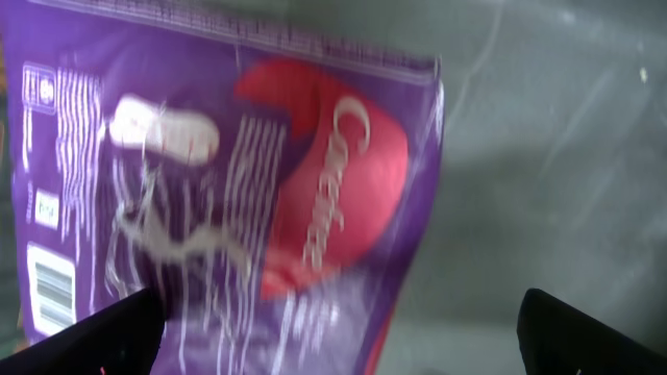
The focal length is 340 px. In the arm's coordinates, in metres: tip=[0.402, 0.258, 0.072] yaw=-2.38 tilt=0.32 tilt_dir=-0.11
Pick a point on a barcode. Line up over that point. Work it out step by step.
Barcode: at (49, 267)
Where the gripper would land: (331, 307)
Gap right in the image: about -0.084 m
Gap up in the image: about 0.008 m
Image right, in the arm's axes = (cos(yaw), sin(yaw)) = (cos(-2.38), sin(-2.38)) = (-0.724, -0.690)
Image up, in the arm's axes = (-sin(yaw), cos(yaw)) = (0.690, -0.724)
Move = gap right * image right + gap up * image up = -0.084 * (-0.724, -0.690) + 0.008 * (0.690, -0.724) = (0.066, 0.052) m
Target = tip + move = (0.402, 0.258) + (0.066, 0.052) = (0.468, 0.310) m
Length of the move = sqrt(0.066^2 + 0.052^2) = 0.084 m
Lined up before moving (within 0.02 m)? 0.084 >= 0.02, so no
